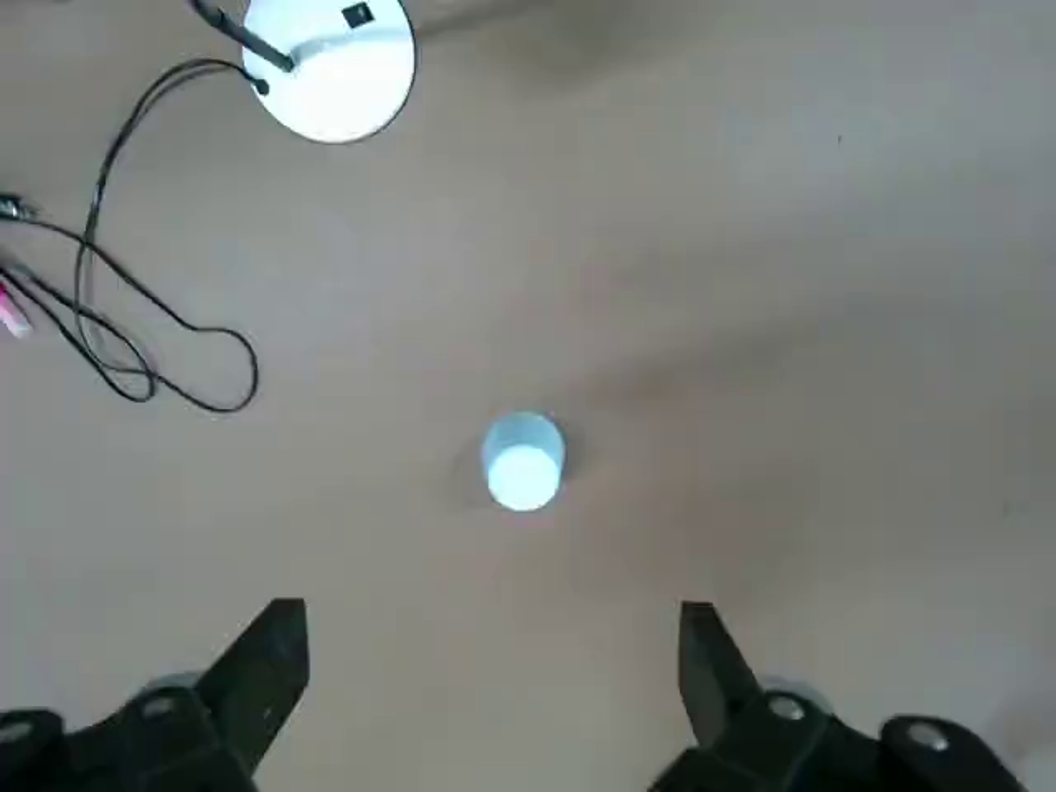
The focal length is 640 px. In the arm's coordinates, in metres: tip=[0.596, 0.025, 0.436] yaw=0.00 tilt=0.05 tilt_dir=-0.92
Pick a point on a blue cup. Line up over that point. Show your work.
Blue cup: at (523, 459)
Going straight down, the gripper lands at: (514, 379)
Gap right in the picture ~ 0.008 m
Gap up in the picture ~ -0.054 m
Picture right, in the arm's axes = (cos(yaw), sin(yaw)) = (cos(0.00), sin(0.00)) = (1.000, 0.000)
Picture up, in the arm's axes = (-sin(yaw), cos(yaw)) = (0.000, 1.000)
Move = gap right * picture right + gap up * picture up = 0.008 * (1.000, 0.000) + (-0.054) * (0.000, 1.000) = (0.008, -0.054) m
Goal = tip + move = (0.596, 0.025) + (0.008, -0.054) = (0.604, -0.029) m
Length of the move = sqrt(0.008**2 + (-0.054)**2) = 0.055 m
Lined up before the move (within 0.02 m)? 0.055 >= 0.02, so no
